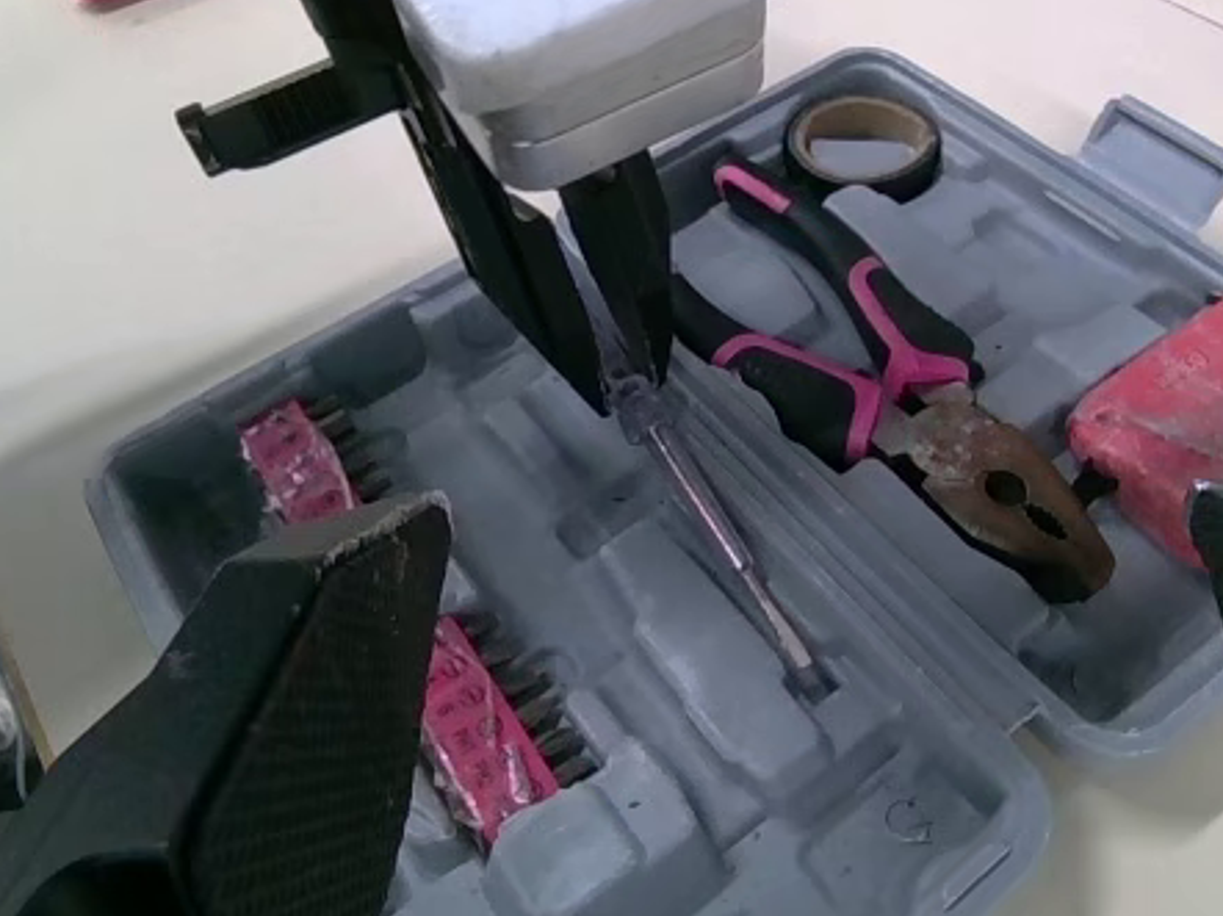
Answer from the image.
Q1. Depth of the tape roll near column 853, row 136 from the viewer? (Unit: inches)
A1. 12.3 inches

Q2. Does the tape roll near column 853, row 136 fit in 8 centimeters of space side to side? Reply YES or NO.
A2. YES

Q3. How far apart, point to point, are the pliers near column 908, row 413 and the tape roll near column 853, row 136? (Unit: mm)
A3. 105 millimeters

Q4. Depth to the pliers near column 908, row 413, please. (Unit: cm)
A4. 24.8 centimeters

